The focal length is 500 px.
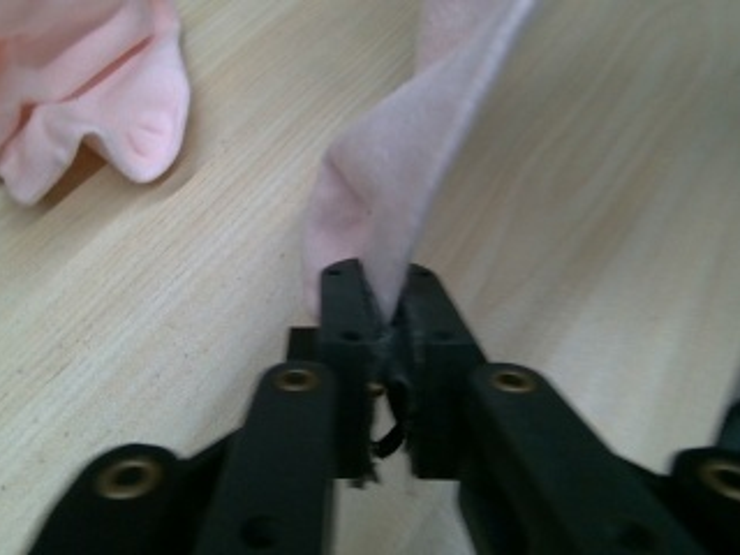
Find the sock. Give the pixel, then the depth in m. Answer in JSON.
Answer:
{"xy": [385, 197], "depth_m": 0.095}

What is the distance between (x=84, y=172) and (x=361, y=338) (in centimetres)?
12.6

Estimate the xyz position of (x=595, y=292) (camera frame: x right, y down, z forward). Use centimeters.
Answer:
(6.6, 0.4, 15.2)

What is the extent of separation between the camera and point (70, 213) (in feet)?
0.48

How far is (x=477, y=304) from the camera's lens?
0.15m

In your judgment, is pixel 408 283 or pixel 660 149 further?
pixel 660 149

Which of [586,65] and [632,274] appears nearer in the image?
[632,274]

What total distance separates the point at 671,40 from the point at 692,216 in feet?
0.28

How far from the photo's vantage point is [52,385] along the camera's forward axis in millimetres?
124

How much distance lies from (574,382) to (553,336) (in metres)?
0.01

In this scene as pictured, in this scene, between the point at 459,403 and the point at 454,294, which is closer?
the point at 459,403

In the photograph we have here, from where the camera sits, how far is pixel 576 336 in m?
0.14

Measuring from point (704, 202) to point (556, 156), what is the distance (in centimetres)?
4.9

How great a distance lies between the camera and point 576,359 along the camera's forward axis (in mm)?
142

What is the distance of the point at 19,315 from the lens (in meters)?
0.13

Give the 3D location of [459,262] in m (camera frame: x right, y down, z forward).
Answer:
(0.026, -0.004, 0.152)

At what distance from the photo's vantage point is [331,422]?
2.45 inches

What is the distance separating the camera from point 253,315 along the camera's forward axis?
138 millimetres
